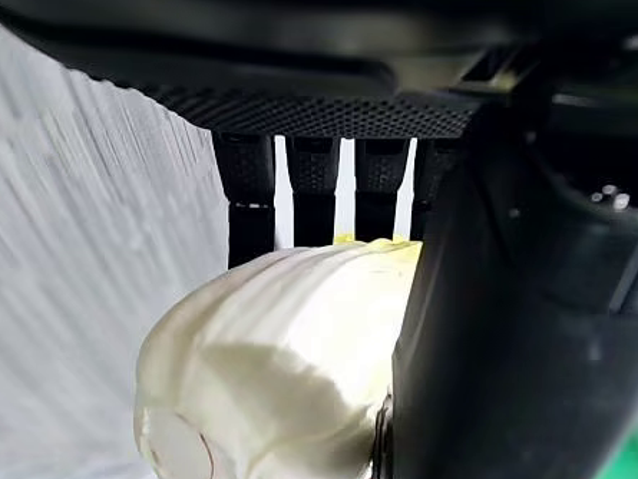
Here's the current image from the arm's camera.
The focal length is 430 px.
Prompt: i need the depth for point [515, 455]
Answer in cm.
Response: Depth: 6cm.

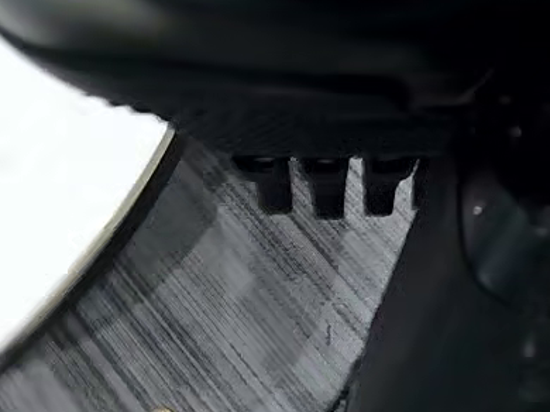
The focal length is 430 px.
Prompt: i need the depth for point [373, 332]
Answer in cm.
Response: Depth: 7cm.

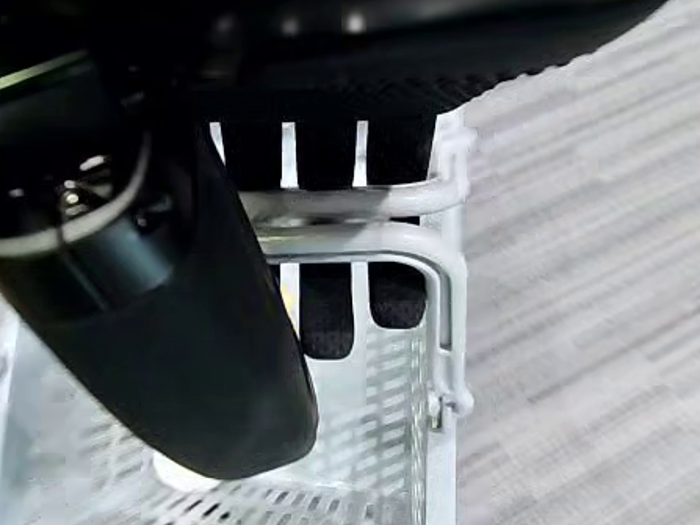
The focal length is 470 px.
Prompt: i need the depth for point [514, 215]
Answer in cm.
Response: Depth: 75cm.

